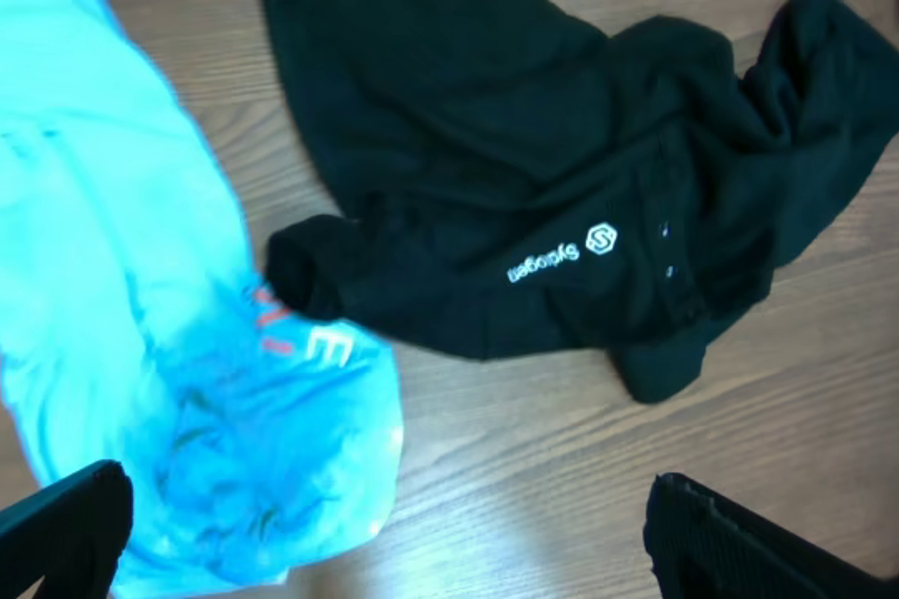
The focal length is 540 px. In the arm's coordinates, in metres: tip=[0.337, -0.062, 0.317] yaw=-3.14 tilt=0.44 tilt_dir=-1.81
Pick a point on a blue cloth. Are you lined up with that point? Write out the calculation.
Blue cloth: at (64, 213)
Where the gripper would land: (344, 332)
Offset right in the image ≈ -0.201 m
Offset up in the image ≈ 0.084 m
Image right, in the arm's axes = (cos(yaw), sin(yaw)) = (cos(-3.14), sin(-3.14)) = (-1.000, -0.002)
Image up, in the arm's axes = (-sin(yaw), cos(yaw)) = (0.002, -1.000)
Move = offset right × image right + offset up × image up = -0.201 × (-1.000, -0.002) + 0.084 × (0.002, -1.000) = (0.201, -0.084) m
Target = tip + move = (0.337, -0.062) + (0.201, -0.084) = (0.538, -0.146) m
Distance to move = √(0.201² + (-0.084)²) = 0.218 m
Lined up (within 0.02 m)? 0.218 ≥ 0.02, so no
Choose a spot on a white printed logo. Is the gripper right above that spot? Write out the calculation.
White printed logo: at (603, 233)
Where the gripper would land: (344, 332)
Offset right in the image ≈ 0.202 m
Offset up in the image ≈ 0.079 m
Image right, in the arm's axes = (cos(yaw), sin(yaw)) = (cos(-3.14), sin(-3.14)) = (-1.000, -0.002)
Image up, in the arm's axes = (-sin(yaw), cos(yaw)) = (0.002, -1.000)
Move = offset right × image right + offset up × image up = 0.202 × (-1.000, -0.002) + 0.079 × (0.002, -1.000) = (-0.202, -0.079) m
Target = tip + move = (0.337, -0.062) + (-0.202, -0.079) = (0.135, -0.141) m
Distance to move = √((-0.202)² + (-0.079)²) = 0.217 m
Lined up (within 0.02 m)? 0.217 ≥ 0.02, so no
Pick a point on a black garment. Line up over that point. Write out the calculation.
Black garment: at (515, 133)
Where the gripper would land: (344, 332)
Offset right in the image ≈ 0.125 m
Offset up in the image ≈ 0.151 m
Image right, in the arm's axes = (cos(yaw), sin(yaw)) = (cos(-3.14), sin(-3.14)) = (-1.000, -0.002)
Image up, in the arm's axes = (-sin(yaw), cos(yaw)) = (0.002, -1.000)
Move = offset right × image right + offset up × image up = 0.125 × (-1.000, -0.002) + 0.151 × (0.002, -1.000) = (-0.125, -0.151) m
Target = tip + move = (0.337, -0.062) + (-0.125, -0.151) = (0.212, -0.213) m
Distance to move = √((-0.125)² + (-0.151)²) = 0.196 m
Lined up already (within 0.02 m)? 0.196 ≥ 0.02, so no
